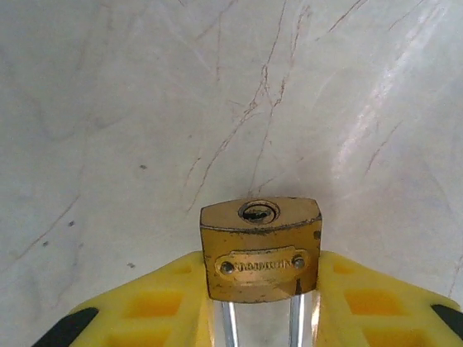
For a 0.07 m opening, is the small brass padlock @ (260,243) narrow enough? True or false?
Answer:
true
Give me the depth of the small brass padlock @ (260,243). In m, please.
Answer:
0.078
